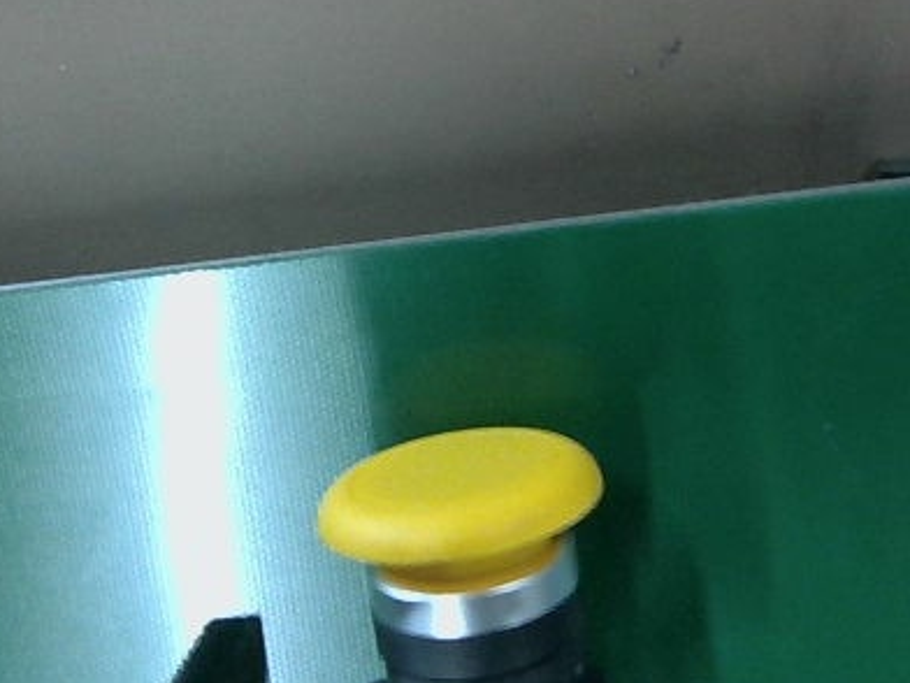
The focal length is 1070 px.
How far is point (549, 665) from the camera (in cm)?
14.9
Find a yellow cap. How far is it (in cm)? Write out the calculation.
Pixel: (453, 512)
Edges: (319, 531), (599, 491)
Span in the image = √((599 - 319)² + (531 - 491)²) = 283 px
Actual span ≈ 4.0 cm
Distance = focal length · actual span / span in the image = 1070 · 4.0 / 283 = 15.1 cm
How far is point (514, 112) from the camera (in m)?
0.23
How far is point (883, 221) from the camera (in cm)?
15.9
